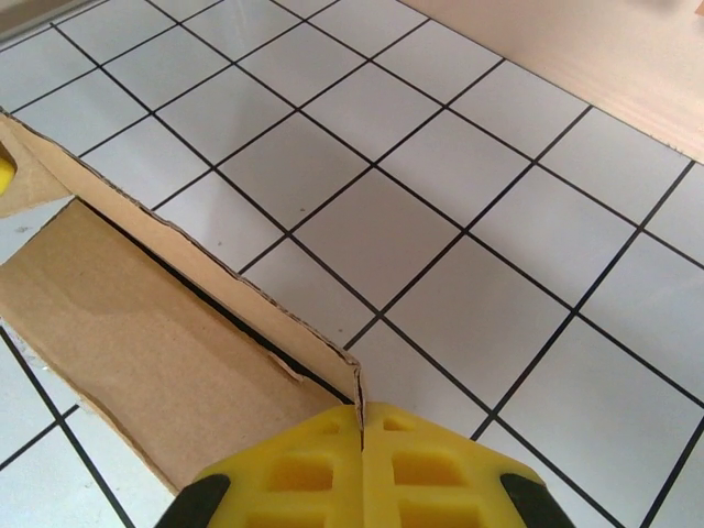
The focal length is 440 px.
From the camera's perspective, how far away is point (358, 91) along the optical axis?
0.426 m

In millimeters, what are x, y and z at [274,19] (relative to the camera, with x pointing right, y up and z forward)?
(-87, 280, 484)

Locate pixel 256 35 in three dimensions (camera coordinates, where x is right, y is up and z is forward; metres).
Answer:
(-0.103, 0.254, 0.471)

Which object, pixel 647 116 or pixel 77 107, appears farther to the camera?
pixel 77 107

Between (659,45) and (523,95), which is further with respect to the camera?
(523,95)

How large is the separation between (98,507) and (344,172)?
0.969 ft

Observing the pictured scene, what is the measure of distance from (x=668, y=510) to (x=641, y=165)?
0.271 meters

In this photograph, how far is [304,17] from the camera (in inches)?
19.10

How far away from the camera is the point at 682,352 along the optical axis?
29.8cm

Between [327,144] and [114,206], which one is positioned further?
[327,144]

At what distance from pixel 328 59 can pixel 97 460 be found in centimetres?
40.6

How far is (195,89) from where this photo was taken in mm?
431

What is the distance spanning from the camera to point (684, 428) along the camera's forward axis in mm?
274

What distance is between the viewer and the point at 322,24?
1.568 ft

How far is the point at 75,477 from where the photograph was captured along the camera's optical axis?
0.872 feet

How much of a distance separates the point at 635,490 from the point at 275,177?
33.8cm

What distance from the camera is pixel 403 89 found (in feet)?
1.399

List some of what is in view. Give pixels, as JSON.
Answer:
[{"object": "box", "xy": [144, 331]}]
